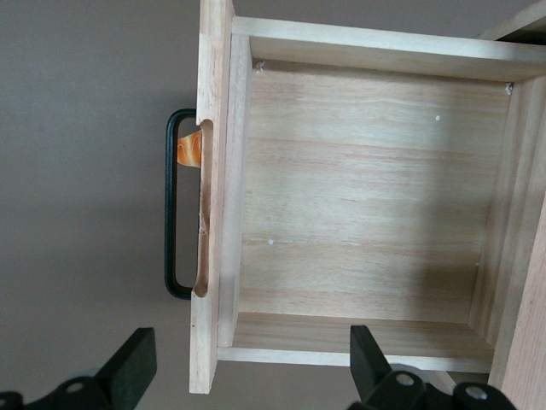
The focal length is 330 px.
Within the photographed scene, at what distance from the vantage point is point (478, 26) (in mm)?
515

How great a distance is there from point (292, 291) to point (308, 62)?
233mm

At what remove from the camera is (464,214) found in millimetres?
347

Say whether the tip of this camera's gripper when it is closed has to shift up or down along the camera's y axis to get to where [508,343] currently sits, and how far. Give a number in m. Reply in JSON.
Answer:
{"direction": "down", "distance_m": 0.050}

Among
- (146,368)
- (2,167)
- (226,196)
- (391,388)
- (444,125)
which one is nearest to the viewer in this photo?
(391,388)

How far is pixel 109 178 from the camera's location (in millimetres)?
543

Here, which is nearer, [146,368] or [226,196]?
[146,368]

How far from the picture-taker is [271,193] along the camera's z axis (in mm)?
339

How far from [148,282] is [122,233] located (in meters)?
0.096

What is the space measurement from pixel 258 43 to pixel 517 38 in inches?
8.47

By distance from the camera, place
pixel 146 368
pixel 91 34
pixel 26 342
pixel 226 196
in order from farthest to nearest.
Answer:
pixel 26 342 > pixel 91 34 > pixel 226 196 > pixel 146 368

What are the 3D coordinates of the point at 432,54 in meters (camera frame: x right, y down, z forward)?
(0.122, -0.122, 0.257)

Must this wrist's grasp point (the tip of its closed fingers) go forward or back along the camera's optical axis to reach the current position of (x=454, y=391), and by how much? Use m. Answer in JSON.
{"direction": "back", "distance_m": 0.063}

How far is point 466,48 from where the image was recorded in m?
0.254

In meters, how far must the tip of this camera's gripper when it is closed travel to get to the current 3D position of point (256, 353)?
0.156

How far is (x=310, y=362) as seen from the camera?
0.302 m

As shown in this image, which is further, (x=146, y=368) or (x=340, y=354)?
(x=340, y=354)

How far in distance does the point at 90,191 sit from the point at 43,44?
0.755ft

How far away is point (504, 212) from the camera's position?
325mm

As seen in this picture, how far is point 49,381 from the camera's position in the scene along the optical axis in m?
0.607

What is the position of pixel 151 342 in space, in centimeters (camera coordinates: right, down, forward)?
(-5.4, 5.8, 14.4)

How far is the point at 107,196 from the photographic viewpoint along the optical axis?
1.797 ft

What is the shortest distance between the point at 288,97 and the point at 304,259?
0.165m

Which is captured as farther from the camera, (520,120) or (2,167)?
(2,167)

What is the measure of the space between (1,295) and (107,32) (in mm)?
478

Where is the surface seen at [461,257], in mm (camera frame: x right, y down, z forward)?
(201, 52, 357)

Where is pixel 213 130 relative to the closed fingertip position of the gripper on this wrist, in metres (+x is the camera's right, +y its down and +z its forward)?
(-0.031, -0.107, 0.065)
